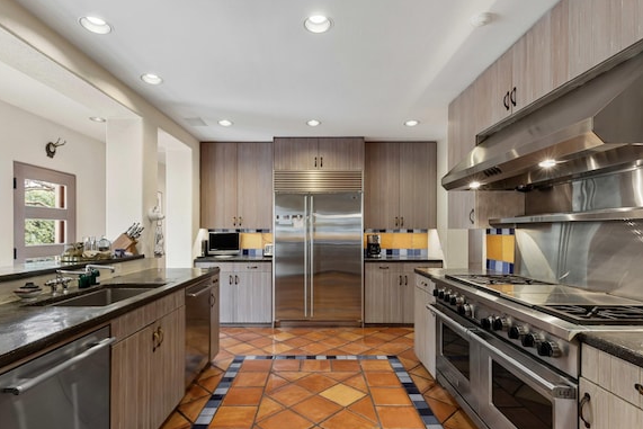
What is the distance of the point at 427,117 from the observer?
363cm

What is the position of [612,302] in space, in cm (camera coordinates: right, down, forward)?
(145, 44, 167)

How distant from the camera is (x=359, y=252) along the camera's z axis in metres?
4.24

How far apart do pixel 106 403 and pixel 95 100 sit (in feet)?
7.41

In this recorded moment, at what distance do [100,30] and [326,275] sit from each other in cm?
324

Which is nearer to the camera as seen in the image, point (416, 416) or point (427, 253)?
point (416, 416)

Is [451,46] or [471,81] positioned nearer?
[451,46]

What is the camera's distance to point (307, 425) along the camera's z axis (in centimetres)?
214

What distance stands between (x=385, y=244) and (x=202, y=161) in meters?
2.88

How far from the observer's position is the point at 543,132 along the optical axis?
171 cm

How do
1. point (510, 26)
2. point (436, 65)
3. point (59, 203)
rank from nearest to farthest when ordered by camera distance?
point (510, 26) → point (436, 65) → point (59, 203)

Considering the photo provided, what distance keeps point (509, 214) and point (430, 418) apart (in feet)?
5.44

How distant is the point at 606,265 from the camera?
1896 millimetres

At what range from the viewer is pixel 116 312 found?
5.04 feet

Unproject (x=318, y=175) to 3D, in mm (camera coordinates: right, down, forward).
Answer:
(-45, -508, 4312)

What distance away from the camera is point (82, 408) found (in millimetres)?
1312

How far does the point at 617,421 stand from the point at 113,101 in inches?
136

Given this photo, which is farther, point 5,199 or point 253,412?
point 5,199

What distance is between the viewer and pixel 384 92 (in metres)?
3.00

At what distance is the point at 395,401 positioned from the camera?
2.44 m

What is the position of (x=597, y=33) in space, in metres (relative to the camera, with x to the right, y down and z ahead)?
(1.25, -0.82, 1.54)

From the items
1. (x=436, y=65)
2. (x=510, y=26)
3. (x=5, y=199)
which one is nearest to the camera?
(x=510, y=26)

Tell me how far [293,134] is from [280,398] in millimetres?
3015
